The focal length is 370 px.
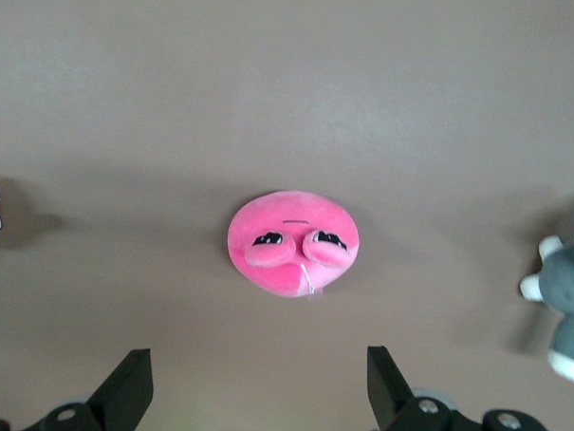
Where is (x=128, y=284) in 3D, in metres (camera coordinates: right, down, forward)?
(-0.273, 0.119, 0.626)

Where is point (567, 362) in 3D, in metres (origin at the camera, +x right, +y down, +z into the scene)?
(0.411, 0.215, 0.533)

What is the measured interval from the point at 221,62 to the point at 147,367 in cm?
51.0

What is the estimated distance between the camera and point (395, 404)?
113mm

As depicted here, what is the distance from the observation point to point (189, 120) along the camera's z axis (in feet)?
1.89

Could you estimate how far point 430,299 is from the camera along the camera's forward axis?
0.63m

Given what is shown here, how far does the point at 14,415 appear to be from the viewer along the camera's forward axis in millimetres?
674

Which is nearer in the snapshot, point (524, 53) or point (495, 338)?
point (524, 53)

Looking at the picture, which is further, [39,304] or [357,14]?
[39,304]

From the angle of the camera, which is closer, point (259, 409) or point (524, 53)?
point (524, 53)

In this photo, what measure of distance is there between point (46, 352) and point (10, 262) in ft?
0.57

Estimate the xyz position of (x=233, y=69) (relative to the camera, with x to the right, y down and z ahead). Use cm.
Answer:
(-8.1, -22.3, 56.3)

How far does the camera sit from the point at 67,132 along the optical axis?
22.85 inches

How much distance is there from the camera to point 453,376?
654 mm

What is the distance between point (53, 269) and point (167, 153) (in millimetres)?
287

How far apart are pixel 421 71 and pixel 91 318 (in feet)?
2.25

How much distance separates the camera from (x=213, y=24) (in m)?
0.55

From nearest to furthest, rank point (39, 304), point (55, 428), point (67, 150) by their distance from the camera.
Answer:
1. point (55, 428)
2. point (67, 150)
3. point (39, 304)

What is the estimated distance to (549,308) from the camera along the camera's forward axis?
2.063 ft

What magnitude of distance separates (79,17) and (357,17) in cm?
41.7

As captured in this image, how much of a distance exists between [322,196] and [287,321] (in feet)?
0.74

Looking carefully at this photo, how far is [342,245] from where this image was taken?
446mm

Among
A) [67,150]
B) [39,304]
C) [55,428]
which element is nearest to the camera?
[55,428]
